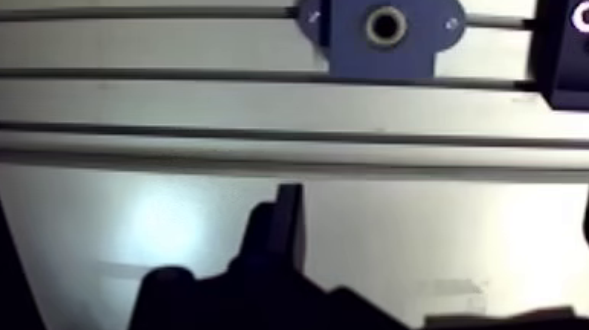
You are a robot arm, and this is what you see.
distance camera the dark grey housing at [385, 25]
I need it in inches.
I'd estimate 15.3 inches.
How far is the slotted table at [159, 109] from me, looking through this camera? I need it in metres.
About 0.458 metres from the camera.
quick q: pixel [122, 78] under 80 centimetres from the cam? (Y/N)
Y
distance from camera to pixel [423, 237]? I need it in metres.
Close to 0.497 metres.
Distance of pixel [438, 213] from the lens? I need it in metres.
It's roughly 0.483 metres from the lens.
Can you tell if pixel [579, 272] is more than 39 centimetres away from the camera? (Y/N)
Y
